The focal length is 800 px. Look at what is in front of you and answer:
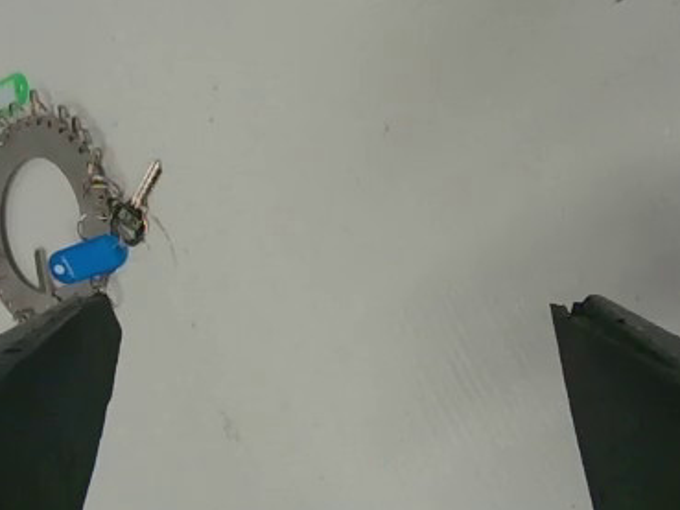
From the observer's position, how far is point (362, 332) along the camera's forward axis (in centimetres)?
37.3

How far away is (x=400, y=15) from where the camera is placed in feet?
1.128

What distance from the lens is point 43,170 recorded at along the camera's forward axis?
19.90 inches

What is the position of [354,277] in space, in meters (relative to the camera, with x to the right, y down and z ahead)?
(0.007, 0.010, 0.373)

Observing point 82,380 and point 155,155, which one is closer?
point 82,380

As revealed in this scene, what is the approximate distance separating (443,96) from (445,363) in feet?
0.378

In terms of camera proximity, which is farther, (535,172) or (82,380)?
(535,172)

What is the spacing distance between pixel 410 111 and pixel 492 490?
16.6 cm

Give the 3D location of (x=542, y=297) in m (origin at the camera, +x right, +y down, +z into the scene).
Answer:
(0.081, 0.017, 0.319)

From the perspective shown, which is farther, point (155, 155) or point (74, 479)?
point (155, 155)

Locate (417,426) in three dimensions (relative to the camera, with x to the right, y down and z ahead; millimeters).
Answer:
(35, 76, 360)

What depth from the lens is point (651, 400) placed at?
10.5 cm

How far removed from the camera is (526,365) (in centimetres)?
32.7

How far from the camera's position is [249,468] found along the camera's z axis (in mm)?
423

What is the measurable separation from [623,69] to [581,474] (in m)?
0.158

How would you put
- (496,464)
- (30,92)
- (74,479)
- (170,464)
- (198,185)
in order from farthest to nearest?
1. (30,92)
2. (170,464)
3. (198,185)
4. (496,464)
5. (74,479)

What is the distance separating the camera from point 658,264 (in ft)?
0.956

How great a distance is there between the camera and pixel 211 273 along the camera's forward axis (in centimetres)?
42.7

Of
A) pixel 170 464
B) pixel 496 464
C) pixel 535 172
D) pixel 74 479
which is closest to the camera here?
pixel 74 479

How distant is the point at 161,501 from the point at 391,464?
16.6 centimetres

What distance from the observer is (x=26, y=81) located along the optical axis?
0.508 m

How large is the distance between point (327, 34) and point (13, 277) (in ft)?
0.959

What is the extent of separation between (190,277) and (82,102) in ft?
0.445
